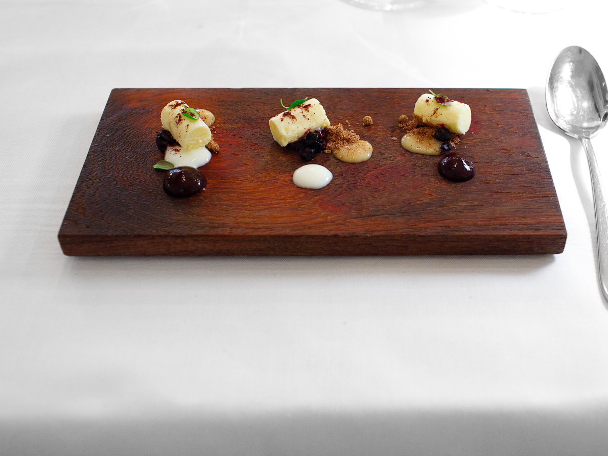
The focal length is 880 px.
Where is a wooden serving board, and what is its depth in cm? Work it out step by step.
Pixel: (320, 215)
Endpoints: (78, 183), (553, 187)
Apparent size = √((553 − 78)² + (187 − 183)²) = 475 px
True size ≈ 25.5 cm
Depth = focal length × true size ÷ apparent size = 880 × 25.5 ÷ 475 = 47.2 cm
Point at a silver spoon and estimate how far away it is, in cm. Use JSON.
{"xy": [583, 122], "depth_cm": 55.1}
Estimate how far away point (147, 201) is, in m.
0.463
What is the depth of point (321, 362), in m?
0.417
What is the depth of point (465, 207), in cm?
46.7
